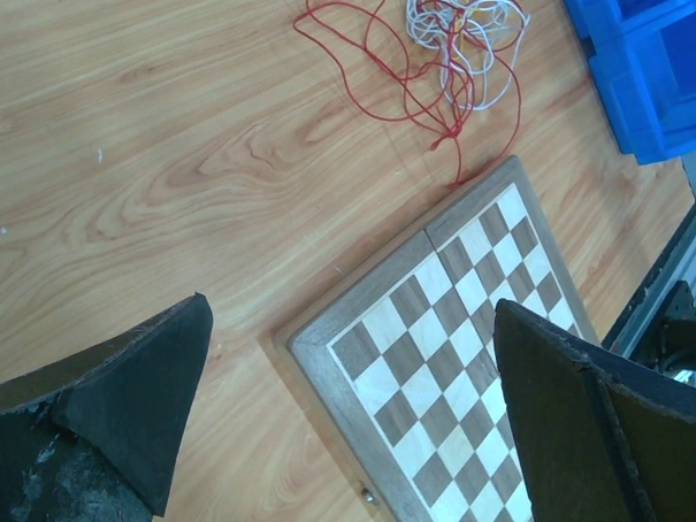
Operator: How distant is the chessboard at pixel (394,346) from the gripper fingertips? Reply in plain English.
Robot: From the end effector fingertips to the chessboard at pixel (394,346) it is 22.4 centimeters.
